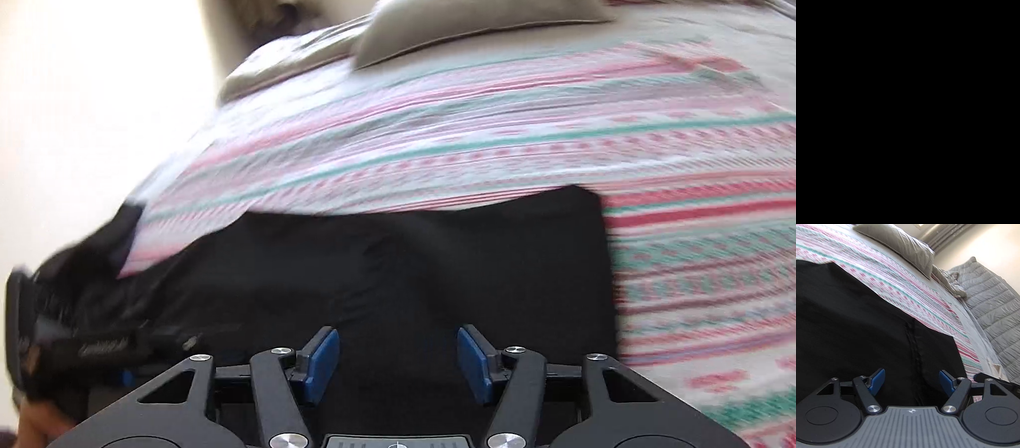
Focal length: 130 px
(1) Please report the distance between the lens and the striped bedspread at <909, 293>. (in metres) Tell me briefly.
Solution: Around 0.421 m.
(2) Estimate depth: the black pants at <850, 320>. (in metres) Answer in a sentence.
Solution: That's 0.169 m.
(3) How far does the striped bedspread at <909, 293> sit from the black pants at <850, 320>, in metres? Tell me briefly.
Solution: 0.293 m or so.
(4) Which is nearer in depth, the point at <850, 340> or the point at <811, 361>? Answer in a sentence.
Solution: The point at <811, 361> is closer to the camera.
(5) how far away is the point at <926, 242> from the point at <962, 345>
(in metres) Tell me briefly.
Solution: approx 2.290 m
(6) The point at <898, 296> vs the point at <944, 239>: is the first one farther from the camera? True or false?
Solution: False
